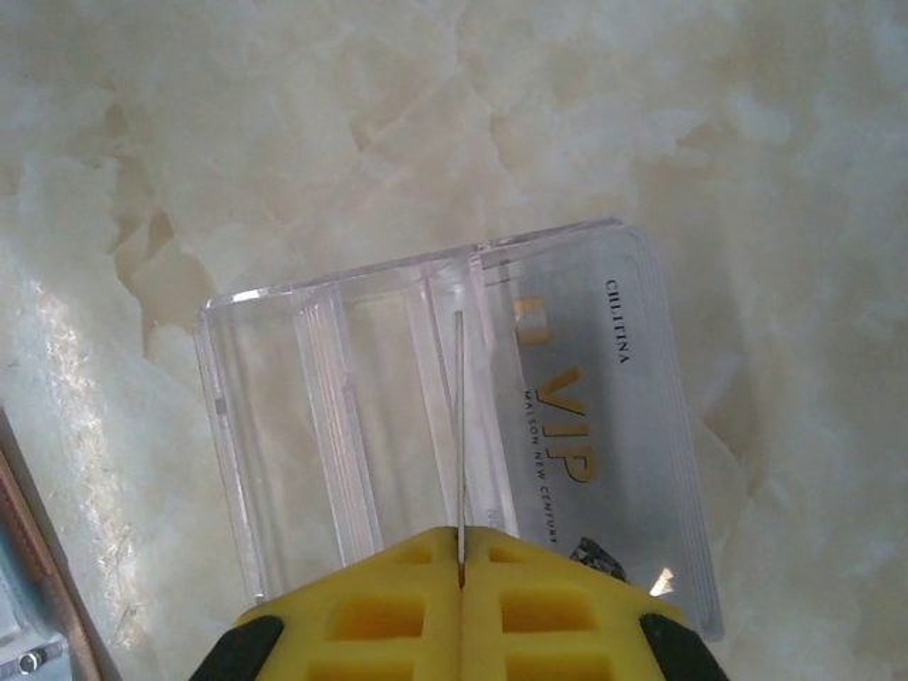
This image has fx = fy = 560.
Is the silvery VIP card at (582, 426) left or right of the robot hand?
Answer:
Right
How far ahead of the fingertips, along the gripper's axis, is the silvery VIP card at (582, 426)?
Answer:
38 millimetres
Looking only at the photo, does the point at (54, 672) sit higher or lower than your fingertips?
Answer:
Lower
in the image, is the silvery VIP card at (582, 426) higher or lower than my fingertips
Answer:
Higher
